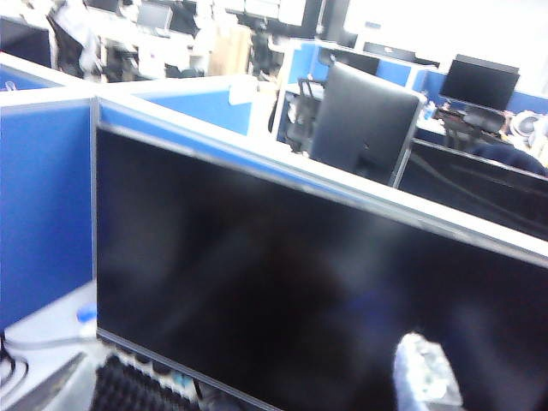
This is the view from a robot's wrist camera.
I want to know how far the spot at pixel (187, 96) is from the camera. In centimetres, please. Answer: 92.6cm.
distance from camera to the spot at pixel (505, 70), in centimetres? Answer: 274.4cm.
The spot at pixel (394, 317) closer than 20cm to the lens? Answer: Nope.
